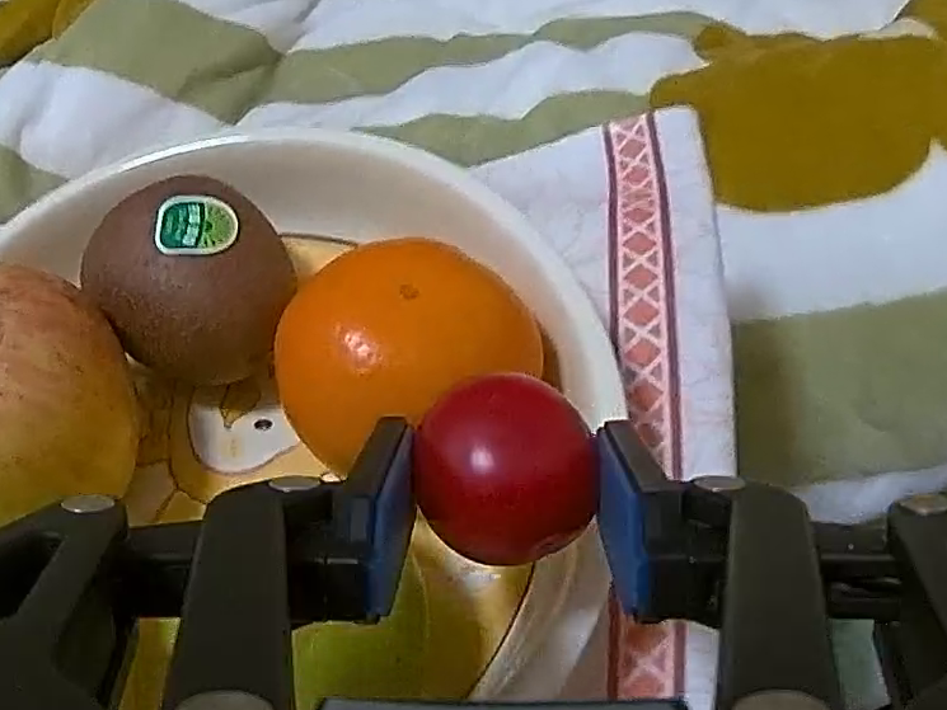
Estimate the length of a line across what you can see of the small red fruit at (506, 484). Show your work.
Physical size ≈ 2.8 cm
Edges: (506, 374), (506, 565)
Size in pixels = 565 − 374 = 191 px
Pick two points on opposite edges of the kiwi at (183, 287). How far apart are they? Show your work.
Physical size ≈ 5.2 cm
Edges: (156, 371), (219, 180)
Size in pixels = √((219 − 156)² + (371 − 180)²) = 201 px
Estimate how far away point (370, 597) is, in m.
0.10
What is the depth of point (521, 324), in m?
0.20
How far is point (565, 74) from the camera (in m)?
0.50
